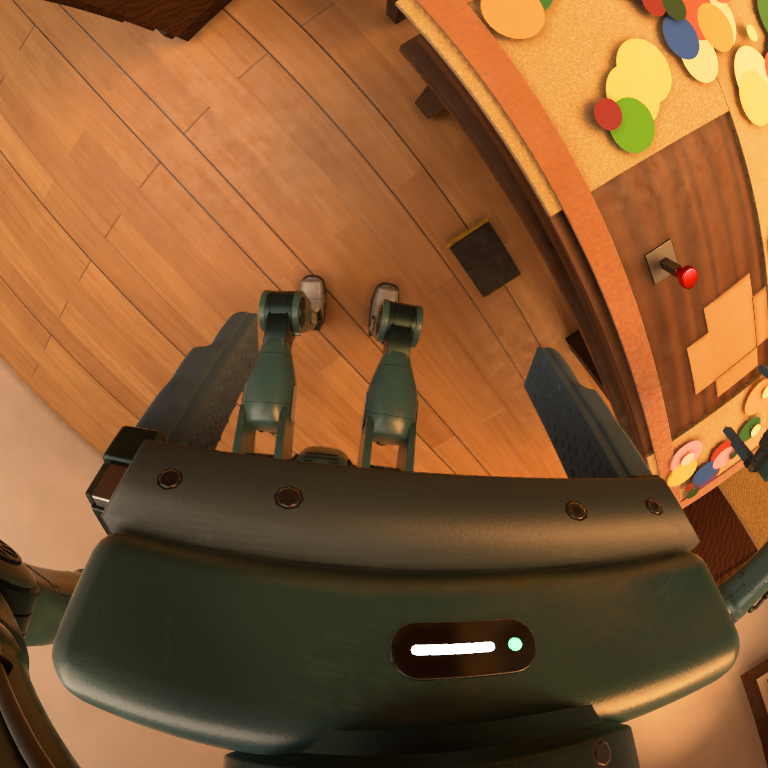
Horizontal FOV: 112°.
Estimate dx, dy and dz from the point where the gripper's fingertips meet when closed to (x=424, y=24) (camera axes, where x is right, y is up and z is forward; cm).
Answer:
(4.2, 41.6, 17.4)

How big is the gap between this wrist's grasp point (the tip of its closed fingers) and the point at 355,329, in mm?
1300

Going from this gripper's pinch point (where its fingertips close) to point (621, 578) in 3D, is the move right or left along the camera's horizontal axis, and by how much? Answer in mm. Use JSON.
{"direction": "right", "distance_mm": 32}

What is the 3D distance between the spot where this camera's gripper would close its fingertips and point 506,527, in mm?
101

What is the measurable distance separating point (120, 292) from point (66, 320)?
1.284 ft

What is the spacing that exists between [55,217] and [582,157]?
1783mm

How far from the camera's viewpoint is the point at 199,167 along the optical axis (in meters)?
1.074

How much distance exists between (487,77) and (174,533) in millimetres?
524

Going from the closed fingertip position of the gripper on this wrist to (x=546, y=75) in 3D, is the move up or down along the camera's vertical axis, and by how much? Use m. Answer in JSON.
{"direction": "up", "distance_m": 0.375}

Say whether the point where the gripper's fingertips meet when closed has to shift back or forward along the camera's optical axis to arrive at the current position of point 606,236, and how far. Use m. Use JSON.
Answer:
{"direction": "forward", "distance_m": 0.318}

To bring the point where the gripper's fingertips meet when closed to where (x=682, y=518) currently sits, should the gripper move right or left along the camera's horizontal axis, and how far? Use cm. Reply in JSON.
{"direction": "right", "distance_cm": 5.6}

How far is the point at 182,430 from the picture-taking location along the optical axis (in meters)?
0.085

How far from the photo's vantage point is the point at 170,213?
115.4 centimetres

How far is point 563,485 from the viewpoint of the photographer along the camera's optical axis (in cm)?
6.8

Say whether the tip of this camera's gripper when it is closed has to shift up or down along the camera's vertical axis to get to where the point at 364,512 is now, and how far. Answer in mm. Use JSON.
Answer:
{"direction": "down", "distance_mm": 33}

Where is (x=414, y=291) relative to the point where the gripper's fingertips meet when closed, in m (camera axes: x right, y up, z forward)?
(0.101, 0.313, 1.200)

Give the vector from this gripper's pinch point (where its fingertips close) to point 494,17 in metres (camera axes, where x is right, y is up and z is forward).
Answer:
(0.126, 0.424, 0.156)

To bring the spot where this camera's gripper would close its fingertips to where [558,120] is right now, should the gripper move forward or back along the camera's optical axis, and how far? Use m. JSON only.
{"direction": "forward", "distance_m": 0.237}

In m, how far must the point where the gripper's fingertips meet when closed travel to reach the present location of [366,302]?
1.255

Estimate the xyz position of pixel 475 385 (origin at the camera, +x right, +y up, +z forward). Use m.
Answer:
(0.376, -0.006, 1.579)
